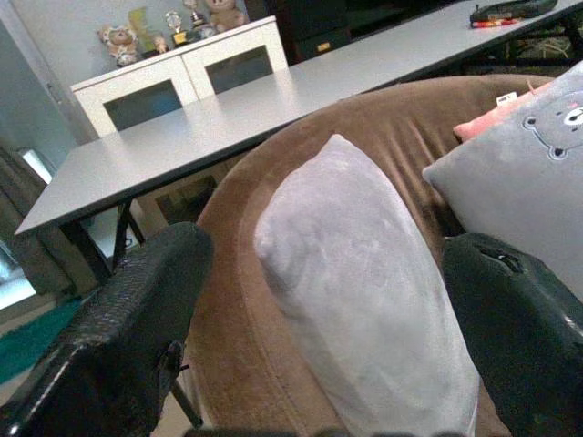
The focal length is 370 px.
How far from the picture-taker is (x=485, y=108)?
65.9 cm

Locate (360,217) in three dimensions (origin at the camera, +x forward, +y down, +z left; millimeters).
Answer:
(323, -1, -55)

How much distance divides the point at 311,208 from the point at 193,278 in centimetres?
20.6

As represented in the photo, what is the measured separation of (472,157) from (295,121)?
32.6 cm

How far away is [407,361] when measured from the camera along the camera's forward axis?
12.90 inches

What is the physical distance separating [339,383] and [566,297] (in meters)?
0.297

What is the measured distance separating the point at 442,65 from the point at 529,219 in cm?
51.0

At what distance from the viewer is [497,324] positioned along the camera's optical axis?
77mm

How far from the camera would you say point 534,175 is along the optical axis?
433 millimetres

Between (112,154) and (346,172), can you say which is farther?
(112,154)

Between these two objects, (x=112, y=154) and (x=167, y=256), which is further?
(x=112, y=154)

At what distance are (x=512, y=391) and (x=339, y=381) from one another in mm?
278

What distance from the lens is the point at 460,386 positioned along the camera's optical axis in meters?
0.364

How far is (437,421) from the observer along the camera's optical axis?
35.1 centimetres

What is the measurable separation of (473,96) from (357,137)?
23.1 cm

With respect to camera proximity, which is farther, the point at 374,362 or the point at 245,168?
the point at 245,168

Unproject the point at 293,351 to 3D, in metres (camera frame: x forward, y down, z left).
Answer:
(0.431, 0.154, 0.004)

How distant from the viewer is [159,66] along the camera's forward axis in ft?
3.810

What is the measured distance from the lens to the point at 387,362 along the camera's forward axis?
320mm

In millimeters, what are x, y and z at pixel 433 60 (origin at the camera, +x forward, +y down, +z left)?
(831, -355, -304)

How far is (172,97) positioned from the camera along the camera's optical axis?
1.214 m

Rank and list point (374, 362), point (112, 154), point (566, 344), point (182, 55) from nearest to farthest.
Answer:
point (566, 344) → point (374, 362) → point (112, 154) → point (182, 55)

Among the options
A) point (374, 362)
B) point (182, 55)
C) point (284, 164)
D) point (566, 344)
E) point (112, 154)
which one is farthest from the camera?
point (182, 55)
